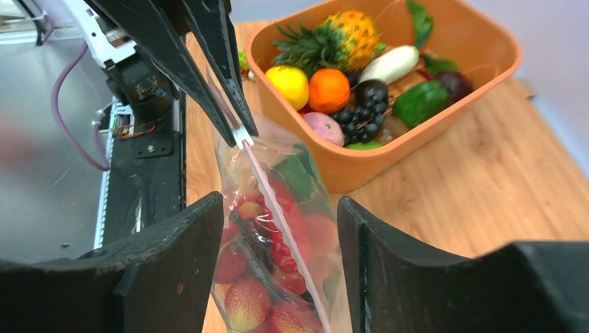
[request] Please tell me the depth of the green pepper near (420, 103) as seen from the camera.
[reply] 19.2 inches
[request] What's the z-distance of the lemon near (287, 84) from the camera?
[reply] 17.4 inches
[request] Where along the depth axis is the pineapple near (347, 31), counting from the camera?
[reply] 17.9 inches
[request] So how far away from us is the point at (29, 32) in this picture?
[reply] 26.5 inches
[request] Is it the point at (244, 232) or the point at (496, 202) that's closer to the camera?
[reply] the point at (244, 232)
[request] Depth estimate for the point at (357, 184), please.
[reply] 18.5 inches
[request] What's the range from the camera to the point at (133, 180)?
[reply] 19.8 inches
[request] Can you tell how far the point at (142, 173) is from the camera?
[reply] 20.1 inches
